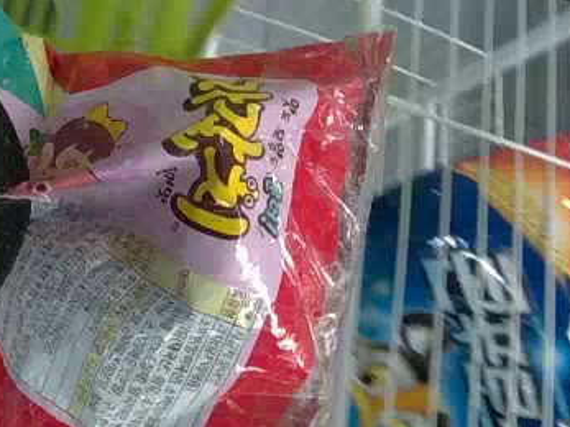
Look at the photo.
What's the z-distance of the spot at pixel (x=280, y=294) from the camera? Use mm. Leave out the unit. 173
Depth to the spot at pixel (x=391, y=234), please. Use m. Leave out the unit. 0.411
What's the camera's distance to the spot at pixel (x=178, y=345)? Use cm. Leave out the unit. 16.6
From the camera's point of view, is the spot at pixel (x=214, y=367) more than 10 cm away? Yep.
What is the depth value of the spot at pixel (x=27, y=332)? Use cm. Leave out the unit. 17.5
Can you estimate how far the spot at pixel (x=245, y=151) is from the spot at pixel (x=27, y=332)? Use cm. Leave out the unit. 7.8
